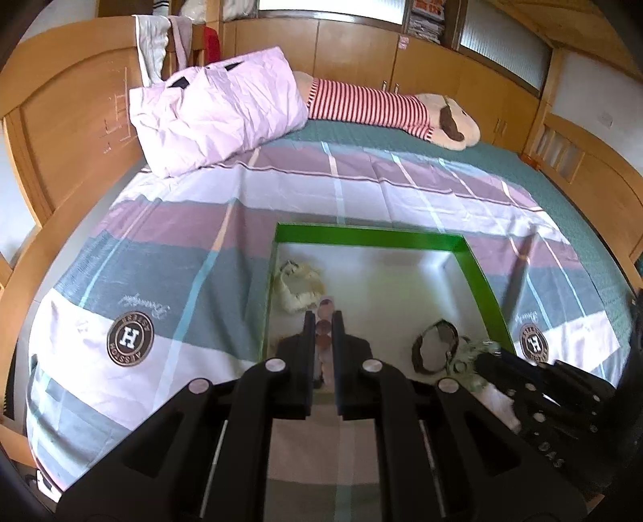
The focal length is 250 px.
How much more distant than the surface at (219, 354) is the surface at (147, 174)?

25.9 cm.

What is the true 3D distance from the surface at (480, 230) to the surface at (171, 133)?

76.0 cm.

Depth check: which is nearer the camera, the surface at (289, 356) or the surface at (171, 133)?

The surface at (289, 356).

For the surface at (238, 221) and the surface at (328, 187), whose distance to the camera is larger?

The surface at (328, 187).

How far would I have to move to get from the surface at (147, 174) to the surface at (219, 354) in a straight line?

53.8 cm.

Checking: how far is the surface at (480, 230) from my camera right now?

47.4 cm.

